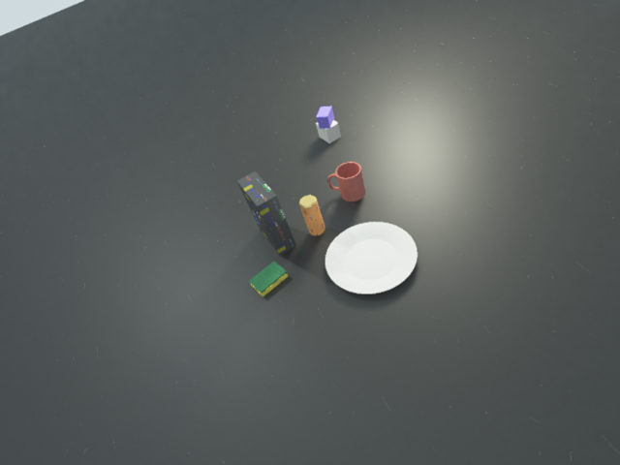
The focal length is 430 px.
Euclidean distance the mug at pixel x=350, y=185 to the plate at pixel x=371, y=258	0.27 m
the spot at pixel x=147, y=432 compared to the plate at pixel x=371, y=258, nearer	The spot at pixel x=147, y=432
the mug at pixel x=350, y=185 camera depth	1.39 m
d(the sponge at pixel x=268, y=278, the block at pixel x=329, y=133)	0.68 m
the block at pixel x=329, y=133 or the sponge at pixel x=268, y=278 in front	The sponge
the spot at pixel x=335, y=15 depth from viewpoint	2.55 m
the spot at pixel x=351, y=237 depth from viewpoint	1.31 m
